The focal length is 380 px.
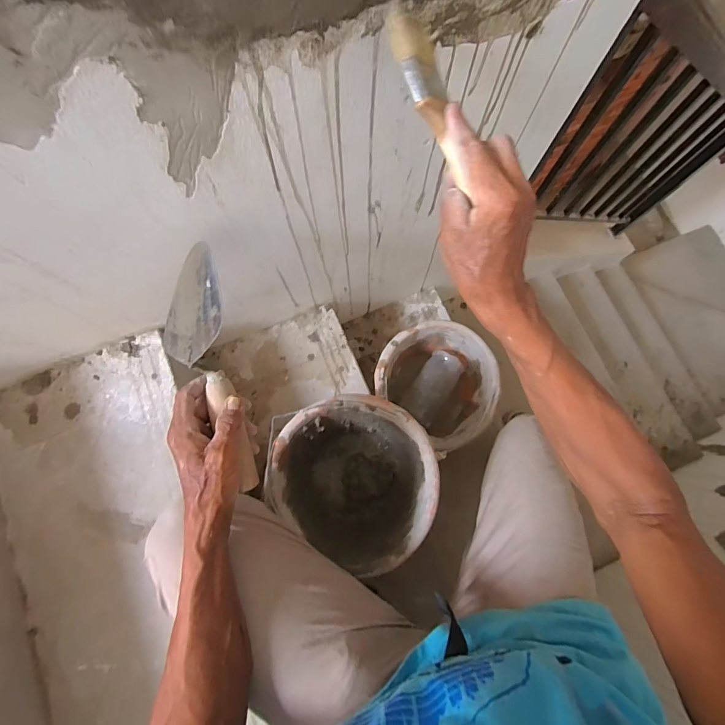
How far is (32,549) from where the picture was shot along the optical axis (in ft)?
1.698

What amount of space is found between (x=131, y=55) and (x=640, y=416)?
5.469ft

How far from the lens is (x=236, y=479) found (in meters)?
0.374

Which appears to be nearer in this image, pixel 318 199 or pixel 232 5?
pixel 232 5

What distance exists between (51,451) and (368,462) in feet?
1.573

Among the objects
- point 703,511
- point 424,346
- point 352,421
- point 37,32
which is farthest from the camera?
point 703,511

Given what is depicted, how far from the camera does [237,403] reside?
395mm

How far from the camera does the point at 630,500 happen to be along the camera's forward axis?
12.56 inches

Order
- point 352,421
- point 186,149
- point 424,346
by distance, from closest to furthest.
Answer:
point 186,149 → point 352,421 → point 424,346

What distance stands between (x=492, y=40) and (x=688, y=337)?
203.6 cm

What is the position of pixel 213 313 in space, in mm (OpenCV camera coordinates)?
(-150, -50, 381)

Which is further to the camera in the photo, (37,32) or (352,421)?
(352,421)

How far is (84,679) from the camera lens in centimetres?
47.8

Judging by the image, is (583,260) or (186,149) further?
(583,260)

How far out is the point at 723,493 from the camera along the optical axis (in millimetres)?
1031

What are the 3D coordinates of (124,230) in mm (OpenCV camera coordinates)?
(-248, -138, 395)

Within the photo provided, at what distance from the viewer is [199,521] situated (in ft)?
1.162

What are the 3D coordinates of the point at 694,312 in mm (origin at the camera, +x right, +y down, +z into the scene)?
(1568, -236, 1794)

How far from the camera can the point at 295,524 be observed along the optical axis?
0.548 m

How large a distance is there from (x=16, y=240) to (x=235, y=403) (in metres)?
0.251

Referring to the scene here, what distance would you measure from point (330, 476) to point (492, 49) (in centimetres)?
63.0

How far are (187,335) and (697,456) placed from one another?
1.649 metres

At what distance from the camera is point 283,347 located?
2.506 ft
